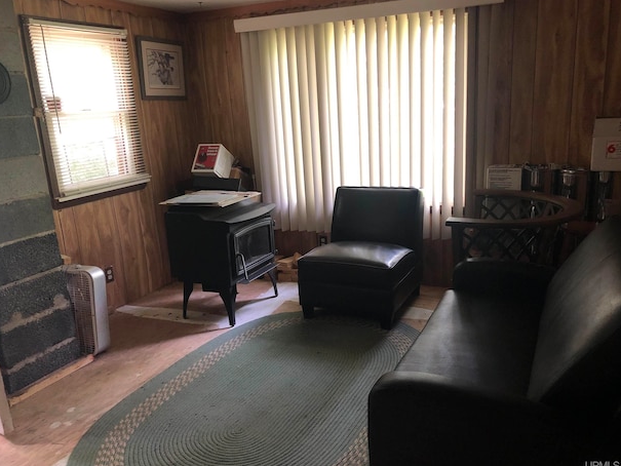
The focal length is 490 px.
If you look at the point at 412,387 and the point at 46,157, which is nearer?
the point at 412,387

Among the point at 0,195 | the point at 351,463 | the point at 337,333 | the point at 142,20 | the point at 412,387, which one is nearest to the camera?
the point at 412,387

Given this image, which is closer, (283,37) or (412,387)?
(412,387)

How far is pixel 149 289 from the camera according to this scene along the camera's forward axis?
3944 millimetres

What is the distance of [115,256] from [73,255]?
0.36m

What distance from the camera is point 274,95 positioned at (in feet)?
12.7

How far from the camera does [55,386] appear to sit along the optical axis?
2.62 m

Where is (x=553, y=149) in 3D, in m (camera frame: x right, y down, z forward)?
(1.60, -0.55, 3.21)

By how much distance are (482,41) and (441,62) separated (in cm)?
29

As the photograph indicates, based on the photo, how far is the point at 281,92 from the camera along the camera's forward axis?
3.85 meters

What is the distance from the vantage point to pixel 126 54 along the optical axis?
3.59m

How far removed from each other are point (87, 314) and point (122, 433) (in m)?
0.88

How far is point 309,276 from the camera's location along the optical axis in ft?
10.3

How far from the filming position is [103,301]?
286 centimetres

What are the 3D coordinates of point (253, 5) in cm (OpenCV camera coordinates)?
(-44, -176, 379)

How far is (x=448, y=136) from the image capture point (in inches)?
135

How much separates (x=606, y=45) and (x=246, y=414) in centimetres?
293

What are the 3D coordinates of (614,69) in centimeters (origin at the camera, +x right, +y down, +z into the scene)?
(184, -99, 294)

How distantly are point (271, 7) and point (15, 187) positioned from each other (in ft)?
7.52

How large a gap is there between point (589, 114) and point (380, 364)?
204 centimetres

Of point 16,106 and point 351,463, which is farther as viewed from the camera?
point 16,106

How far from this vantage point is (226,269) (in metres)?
3.15

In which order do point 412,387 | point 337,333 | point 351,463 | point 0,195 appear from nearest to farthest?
point 412,387, point 351,463, point 0,195, point 337,333
